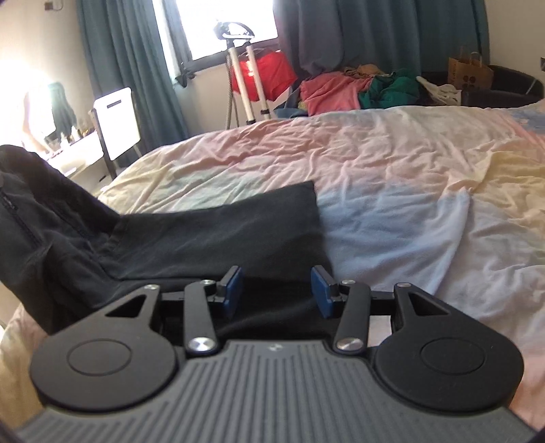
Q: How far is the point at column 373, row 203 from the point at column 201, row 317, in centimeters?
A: Around 32.6 centimeters
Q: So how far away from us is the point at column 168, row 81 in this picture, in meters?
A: Around 1.600 meters
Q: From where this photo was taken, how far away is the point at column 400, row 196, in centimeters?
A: Around 35.0 centimeters
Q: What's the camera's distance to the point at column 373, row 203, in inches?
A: Around 13.8 inches
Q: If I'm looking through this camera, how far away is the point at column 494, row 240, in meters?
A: Around 0.237 meters
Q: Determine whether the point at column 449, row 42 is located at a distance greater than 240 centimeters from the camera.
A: No
